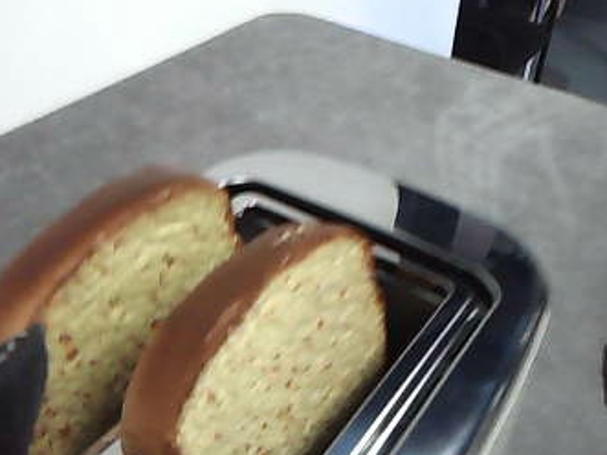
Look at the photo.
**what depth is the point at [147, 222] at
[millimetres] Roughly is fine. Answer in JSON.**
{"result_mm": 254}

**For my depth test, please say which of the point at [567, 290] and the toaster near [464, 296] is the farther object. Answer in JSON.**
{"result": "point at [567, 290]"}

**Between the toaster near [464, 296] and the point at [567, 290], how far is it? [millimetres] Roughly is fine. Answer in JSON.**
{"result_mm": 330}

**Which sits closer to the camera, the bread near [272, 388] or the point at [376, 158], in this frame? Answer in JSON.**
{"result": "bread near [272, 388]"}

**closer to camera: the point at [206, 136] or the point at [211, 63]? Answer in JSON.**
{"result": "point at [206, 136]"}

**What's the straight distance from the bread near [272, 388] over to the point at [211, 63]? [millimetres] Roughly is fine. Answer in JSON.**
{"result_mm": 675}

